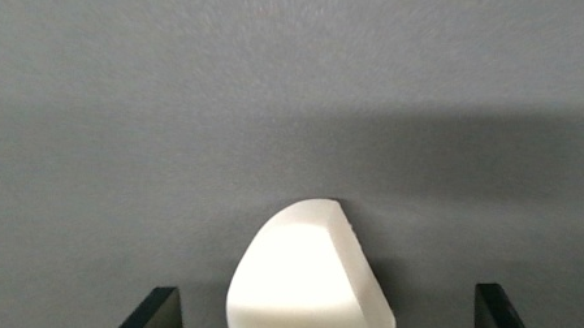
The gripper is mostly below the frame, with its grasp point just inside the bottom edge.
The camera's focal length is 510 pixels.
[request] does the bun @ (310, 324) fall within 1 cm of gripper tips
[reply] nope
